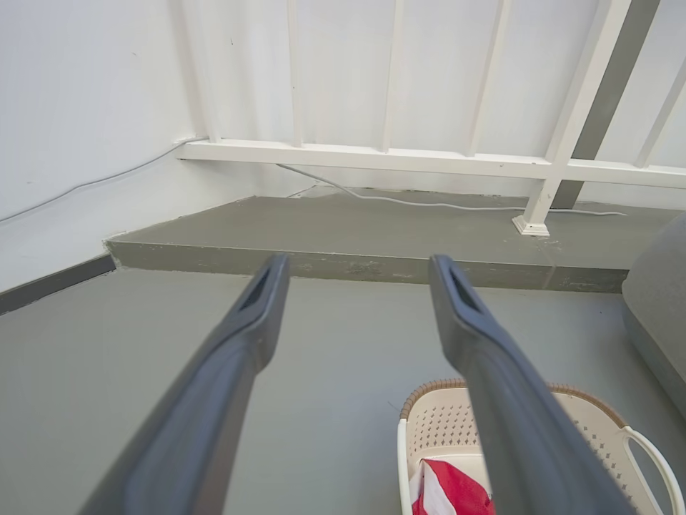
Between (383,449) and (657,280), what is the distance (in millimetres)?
535

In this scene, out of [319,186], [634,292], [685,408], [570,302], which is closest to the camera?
[685,408]

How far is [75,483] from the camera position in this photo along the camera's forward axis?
1.555ft

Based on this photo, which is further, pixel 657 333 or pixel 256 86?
pixel 256 86

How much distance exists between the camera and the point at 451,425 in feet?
1.663

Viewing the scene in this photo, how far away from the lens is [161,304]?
29.44 inches

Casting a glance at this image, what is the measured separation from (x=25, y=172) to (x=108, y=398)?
44.2cm

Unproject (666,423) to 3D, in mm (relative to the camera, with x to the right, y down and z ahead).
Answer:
(548, 283, 566)

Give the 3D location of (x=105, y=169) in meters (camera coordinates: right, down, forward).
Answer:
(-0.492, -0.183, 0.707)

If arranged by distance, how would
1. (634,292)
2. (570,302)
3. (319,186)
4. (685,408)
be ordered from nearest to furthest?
1. (685,408)
2. (634,292)
3. (570,302)
4. (319,186)

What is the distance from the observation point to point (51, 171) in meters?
0.650

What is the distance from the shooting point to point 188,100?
737mm

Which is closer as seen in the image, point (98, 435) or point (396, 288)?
point (98, 435)

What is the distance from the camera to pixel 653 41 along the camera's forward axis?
2.552 feet

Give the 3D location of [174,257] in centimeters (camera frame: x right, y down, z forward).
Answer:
(-39.0, -0.2, 80.8)

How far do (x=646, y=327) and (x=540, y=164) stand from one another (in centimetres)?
38.9

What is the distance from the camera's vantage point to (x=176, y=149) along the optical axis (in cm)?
77.8

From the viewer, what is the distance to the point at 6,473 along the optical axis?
1.556 feet

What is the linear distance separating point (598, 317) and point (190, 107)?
1007 mm

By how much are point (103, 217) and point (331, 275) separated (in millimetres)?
522

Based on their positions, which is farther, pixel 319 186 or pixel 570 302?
pixel 319 186

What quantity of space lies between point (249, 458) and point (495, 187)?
962 mm

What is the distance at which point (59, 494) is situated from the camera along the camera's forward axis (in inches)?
18.15
